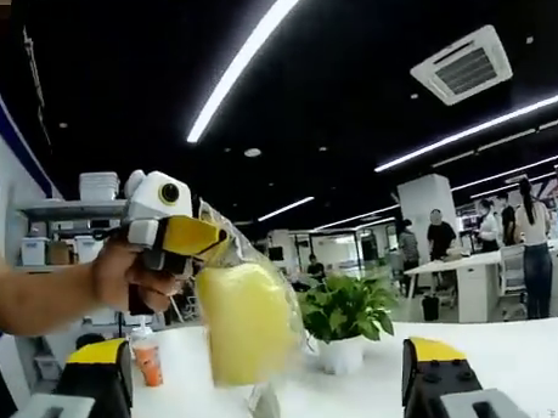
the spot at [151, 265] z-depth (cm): 19.7
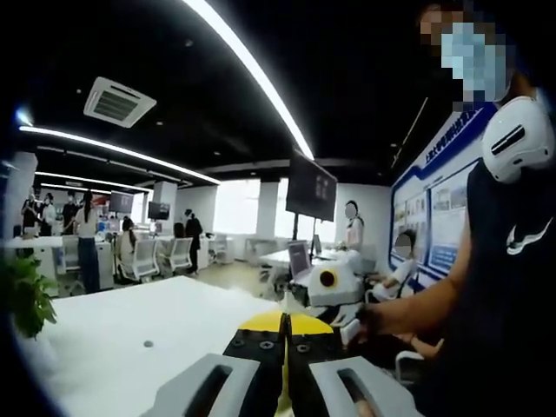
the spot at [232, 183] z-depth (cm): 572.2
